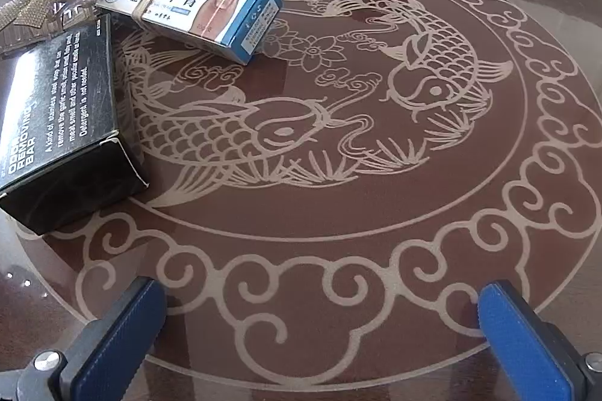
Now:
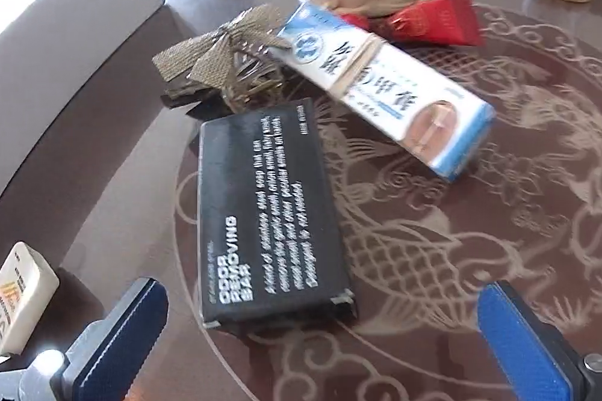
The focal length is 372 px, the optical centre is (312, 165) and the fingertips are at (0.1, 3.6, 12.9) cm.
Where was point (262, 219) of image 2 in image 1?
[52, 100]
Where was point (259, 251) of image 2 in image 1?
[45, 124]
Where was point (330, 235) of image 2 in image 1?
[103, 94]
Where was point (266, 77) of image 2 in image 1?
[81, 17]
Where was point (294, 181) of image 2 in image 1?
[81, 68]
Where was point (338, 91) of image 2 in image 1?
[139, 11]
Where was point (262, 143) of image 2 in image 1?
[63, 51]
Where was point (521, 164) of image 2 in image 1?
[324, 41]
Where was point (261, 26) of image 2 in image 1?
out of view
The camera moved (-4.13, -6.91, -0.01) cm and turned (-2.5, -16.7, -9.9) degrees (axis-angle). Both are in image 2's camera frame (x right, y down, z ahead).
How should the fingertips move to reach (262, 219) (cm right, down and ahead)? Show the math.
Match in image 1: (52, 100)
Lens distortion: too large to triangulate
Estimated depth ≈ 14.7 cm
Right of the camera = (x - centre x) * depth / focal length = (262 - 312) * 14.7 / 372 = -2.0 cm
Down from the camera = (y - centre y) * depth / focal length = (219 - 165) * 14.7 / 372 = 2.1 cm
From the fingertips = (right, down, depth) - fingertips = (-2.0, 2.1, 14.7) - (0.1, 3.6, 12.9) = (-2.1, -1.5, 1.8) cm
Between the fingers? no
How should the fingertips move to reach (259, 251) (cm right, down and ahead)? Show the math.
Match in image 1: (45, 124)
Lens distortion: too large to triangulate
Estimated depth ≈ 13.9 cm
Right of the camera = (x - centre x) * depth / focal length = (259 - 312) * 13.9 / 372 = -2.0 cm
Down from the camera = (y - centre y) * depth / focal length = (251 - 165) * 13.9 / 372 = 3.2 cm
From the fingertips = (right, down, depth) - fingertips = (-2.0, 3.2, 13.9) - (0.1, 3.6, 12.9) = (-2.1, -0.4, 1.0) cm
Between the fingers? maybe
